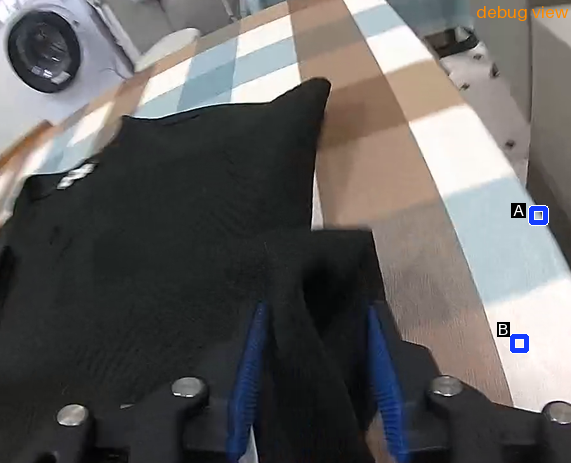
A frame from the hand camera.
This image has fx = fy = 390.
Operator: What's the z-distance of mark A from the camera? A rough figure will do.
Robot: 16 cm
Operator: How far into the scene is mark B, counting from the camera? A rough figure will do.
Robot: 14 cm
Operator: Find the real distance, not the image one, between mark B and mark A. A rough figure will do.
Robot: 7 cm
